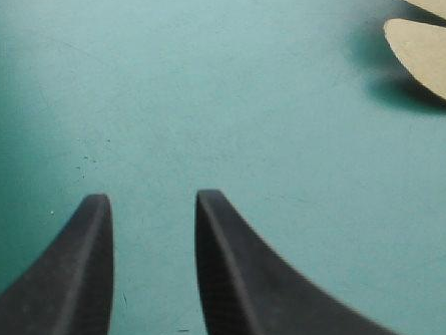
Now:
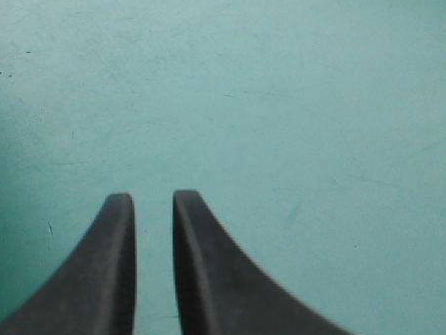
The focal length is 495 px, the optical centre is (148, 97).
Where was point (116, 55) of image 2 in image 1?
[178, 151]
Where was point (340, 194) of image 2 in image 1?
[351, 296]
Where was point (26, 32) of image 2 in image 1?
[106, 122]
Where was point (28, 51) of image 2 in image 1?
[108, 140]
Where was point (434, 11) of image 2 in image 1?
out of view
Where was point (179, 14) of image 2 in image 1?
[231, 117]
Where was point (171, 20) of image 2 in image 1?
[225, 122]
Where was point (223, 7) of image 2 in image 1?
[268, 114]
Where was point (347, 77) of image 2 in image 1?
[366, 192]
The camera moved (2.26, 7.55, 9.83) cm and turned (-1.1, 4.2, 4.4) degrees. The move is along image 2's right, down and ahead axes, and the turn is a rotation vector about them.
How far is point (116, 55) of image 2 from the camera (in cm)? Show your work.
Match in image 1: (178, 151)
Lens distortion: small
Corrected for the turn = (178, 151) rotated by (1.1, -4.2, -4.4) degrees = (145, 140)
Disparity in y = 140 - 55 = 85 px
Pixels from centre = 140 - 97 = 43 px
Depth = (focal length · move down - pixels from centre · move ahead) / disparity = (495 · 7.55 - 43 · 9.83) / 85 = (3737.25 - 422.69) / 85 = 3314.56 / 85 = 39.0 cm
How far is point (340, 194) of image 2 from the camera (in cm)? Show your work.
Match in image 1: (351, 296)
Lens distortion: small
Corrected for the turn = (351, 296) rotated by (1.1, -4.2, -4.4) degrees = (322, 266)
Disparity in y = 266 - 194 = 72 px
Pixels from centre = 266 - 97 = 169 px
Depth = (focal length · move down - pixels from centre · move ahead) / disparity = (495 · 7.55 - 169 · 9.83) / 72 = (3737.25 - 1661.27) / 72 = 2075.98 / 72 = 28.8 cm
